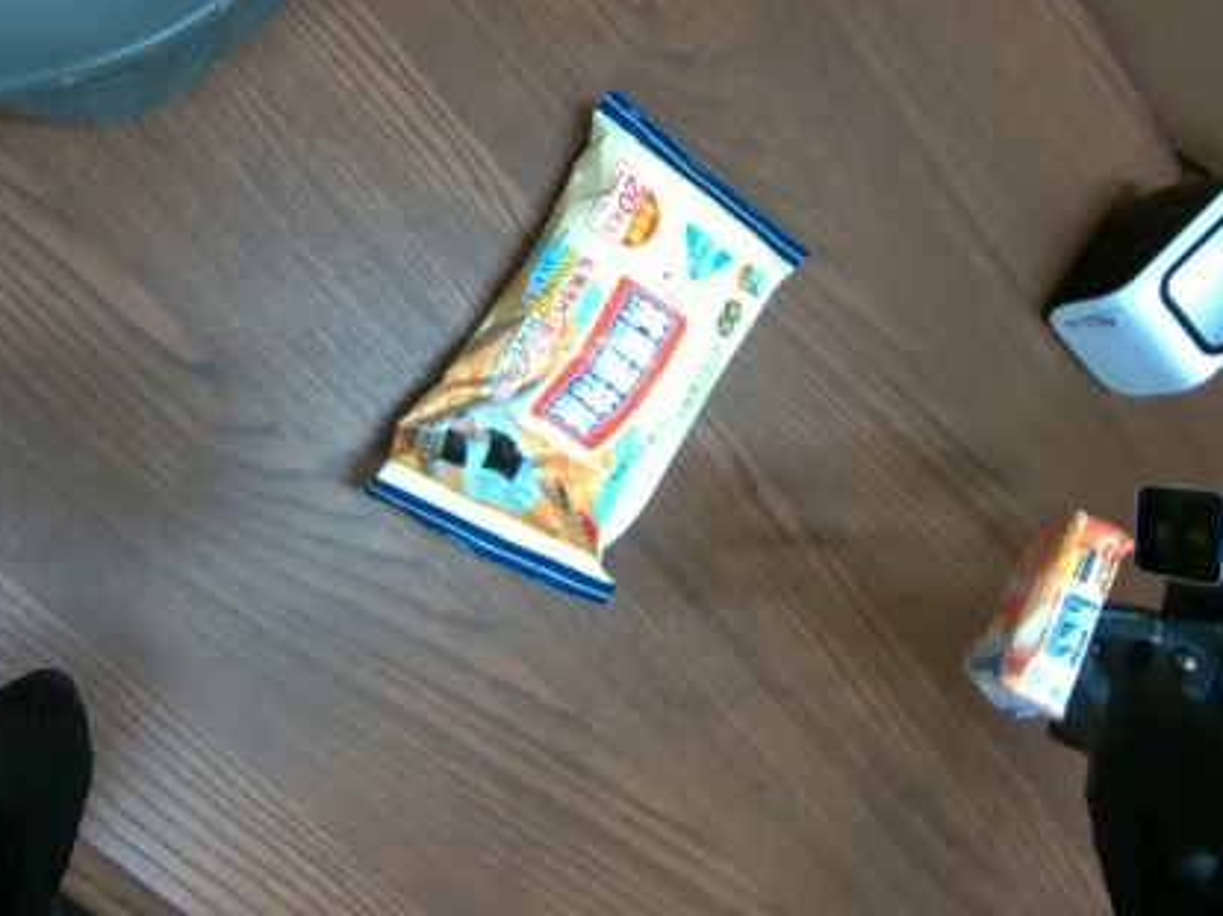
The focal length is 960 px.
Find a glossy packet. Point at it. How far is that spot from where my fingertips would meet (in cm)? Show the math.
Where the fingertips would meet: at (564, 727), depth ≈ 9.5 cm
Glossy packet: at (540, 440), depth ≈ 45.6 cm
Ahead = object depth - fingertip depth = 45.6 - 9.5 = 36.1 cm
Right of the fingertips ≈ -1.5 cm
Down from the fingertips ≈ -1.0 cm
Distance = sqrt(ahead^2 + right^2 + down^2) = sqrt(36.1^2 + (-1.5)^2 + (-1.0)^2) = 36.1 cm
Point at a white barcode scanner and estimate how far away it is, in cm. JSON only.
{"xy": [1195, 266], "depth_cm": 54.9}
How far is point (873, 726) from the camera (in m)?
0.564
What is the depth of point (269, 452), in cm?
43.2
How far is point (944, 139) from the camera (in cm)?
56.9
